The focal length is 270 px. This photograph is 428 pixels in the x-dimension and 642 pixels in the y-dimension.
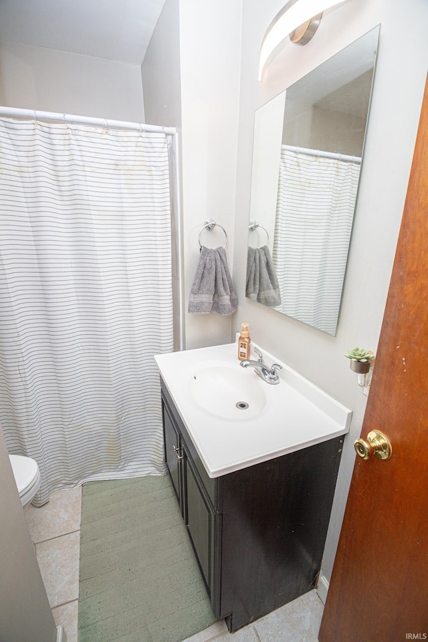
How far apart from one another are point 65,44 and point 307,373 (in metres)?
2.44

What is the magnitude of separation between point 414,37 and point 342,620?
1674 millimetres

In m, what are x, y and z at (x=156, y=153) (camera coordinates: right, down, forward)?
(-0.29, -0.83, 1.37)

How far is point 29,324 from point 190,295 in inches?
32.3

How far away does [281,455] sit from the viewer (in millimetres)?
875

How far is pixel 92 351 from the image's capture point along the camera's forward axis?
1.53m

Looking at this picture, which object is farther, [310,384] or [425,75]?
[310,384]

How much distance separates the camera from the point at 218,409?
46.5 inches

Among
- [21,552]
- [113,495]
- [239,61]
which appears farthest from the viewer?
[113,495]

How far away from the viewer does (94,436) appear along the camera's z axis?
1.67m

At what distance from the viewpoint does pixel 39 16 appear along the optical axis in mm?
1501

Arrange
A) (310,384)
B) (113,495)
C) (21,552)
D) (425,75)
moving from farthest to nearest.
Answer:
1. (113,495)
2. (310,384)
3. (21,552)
4. (425,75)

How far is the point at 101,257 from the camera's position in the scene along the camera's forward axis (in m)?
1.41

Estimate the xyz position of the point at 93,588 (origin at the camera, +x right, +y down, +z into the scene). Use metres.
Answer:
(-0.53, 1.18, 1.22)

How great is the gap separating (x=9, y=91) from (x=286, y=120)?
1.84 meters

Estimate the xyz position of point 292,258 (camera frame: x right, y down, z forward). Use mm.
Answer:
(330, -263, 1154)

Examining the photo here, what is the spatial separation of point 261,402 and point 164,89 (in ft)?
5.63

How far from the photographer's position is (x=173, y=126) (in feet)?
4.68

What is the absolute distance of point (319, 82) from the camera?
917mm

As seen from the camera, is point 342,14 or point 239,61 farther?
point 239,61

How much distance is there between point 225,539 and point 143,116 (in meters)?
2.60

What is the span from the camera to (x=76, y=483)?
1.71 meters

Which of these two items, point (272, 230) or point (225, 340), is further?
point (225, 340)
